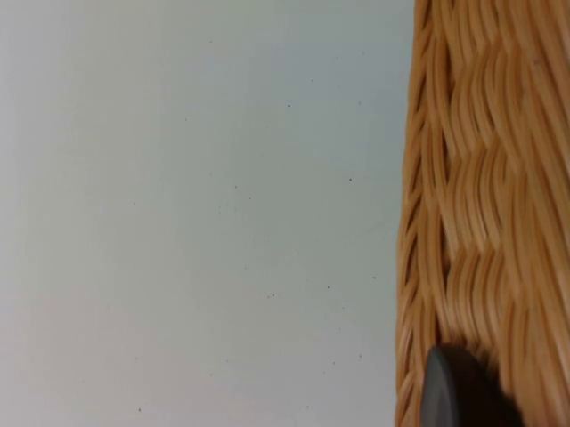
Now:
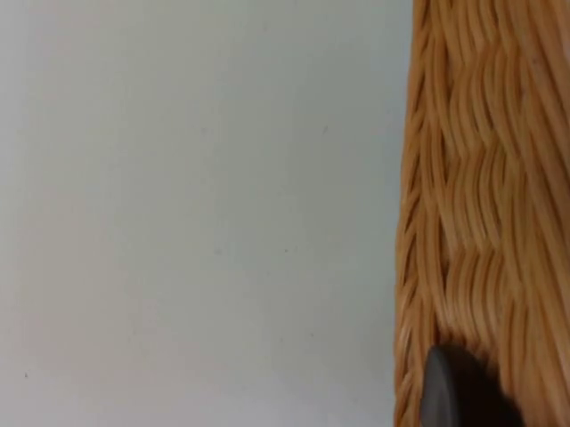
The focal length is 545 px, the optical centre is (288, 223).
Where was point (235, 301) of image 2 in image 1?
[295, 327]
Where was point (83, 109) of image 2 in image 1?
[156, 190]
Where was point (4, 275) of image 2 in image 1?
[113, 327]
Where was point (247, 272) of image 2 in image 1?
[301, 302]
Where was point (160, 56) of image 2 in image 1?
[210, 138]
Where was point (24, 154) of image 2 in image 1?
[117, 232]
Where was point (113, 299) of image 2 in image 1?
[197, 337]
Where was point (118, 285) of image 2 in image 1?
[199, 325]
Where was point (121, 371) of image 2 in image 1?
[211, 395]
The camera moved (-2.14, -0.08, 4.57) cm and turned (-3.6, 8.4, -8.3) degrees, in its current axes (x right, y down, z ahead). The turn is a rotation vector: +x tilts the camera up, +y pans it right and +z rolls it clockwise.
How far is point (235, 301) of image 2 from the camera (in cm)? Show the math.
In image 1: (295, 327)
Lens distortion: small
Corrected for the turn = (295, 327) rotated by (3.6, -8.4, 8.3) degrees = (203, 287)
Disparity in x = 203 - 235 = -32 px
Pixels from centre = 203 - 288 = -85 px
Depth = (focal length * move right - pixels from centre * move ahead) / disparity = (545 * (-2.14) - (-85) * 4.57) / (-32) = (-1166.3 - (-388.45)) / (-32) = -777.85 / (-32) = 24.3 cm
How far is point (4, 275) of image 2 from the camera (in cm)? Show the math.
In image 1: (113, 327)
Lens distortion: small
Corrected for the turn = (113, 327) rotated by (3.6, -8.4, 8.3) degrees = (10, 264)
Disparity in y = 264 - 275 = -11 px
Pixels from centre = 264 - 223 = 41 px
Depth = (focal length * move down - pixels from centre * move ahead) / disparity = (545 * (-0.08) - 41 * 4.57) / (-11) = (-43.6 - 187.37) / (-11) = -230.97 / (-11) = 21.0 cm
